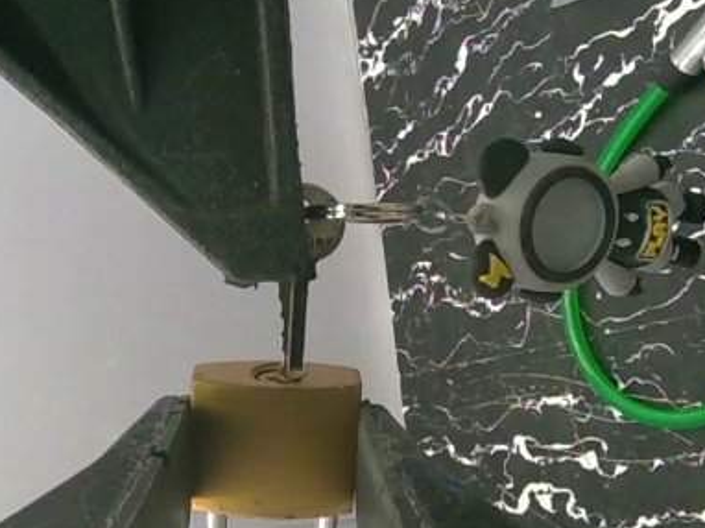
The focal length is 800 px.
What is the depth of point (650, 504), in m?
0.537
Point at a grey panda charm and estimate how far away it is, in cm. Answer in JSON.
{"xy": [567, 224], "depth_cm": 14.3}
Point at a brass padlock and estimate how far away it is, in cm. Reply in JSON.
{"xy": [274, 421], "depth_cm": 13.5}
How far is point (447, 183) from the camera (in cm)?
74.2
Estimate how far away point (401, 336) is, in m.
0.824
